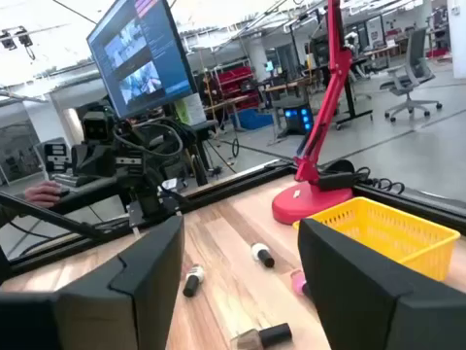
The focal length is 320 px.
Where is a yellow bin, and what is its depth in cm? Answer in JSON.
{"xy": [413, 241], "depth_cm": 37.2}
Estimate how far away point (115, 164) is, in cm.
60.0
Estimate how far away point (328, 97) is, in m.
0.60
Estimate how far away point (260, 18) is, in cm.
479.4
